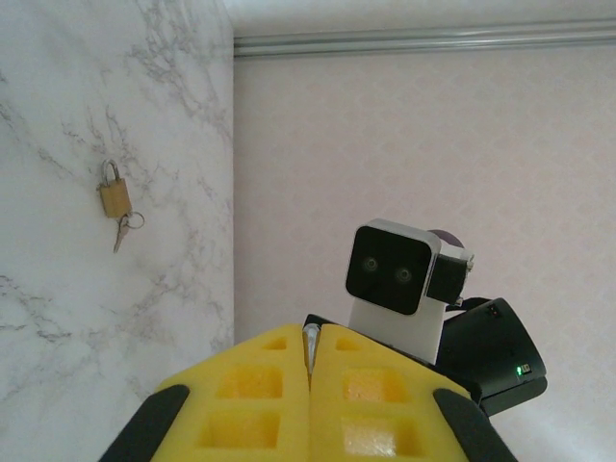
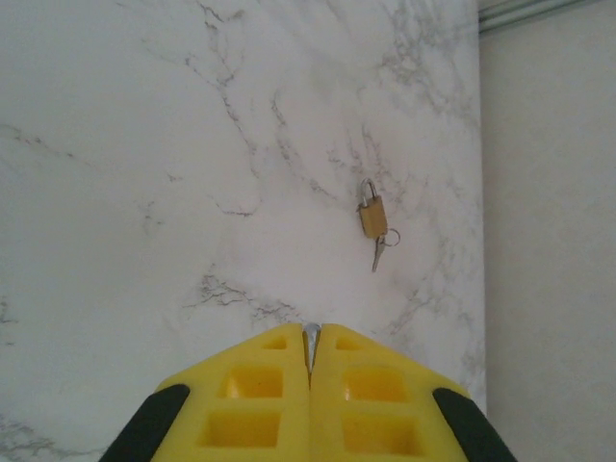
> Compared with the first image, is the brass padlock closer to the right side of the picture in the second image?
yes
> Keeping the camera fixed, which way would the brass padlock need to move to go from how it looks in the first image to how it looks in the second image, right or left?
right
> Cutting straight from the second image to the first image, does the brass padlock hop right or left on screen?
left
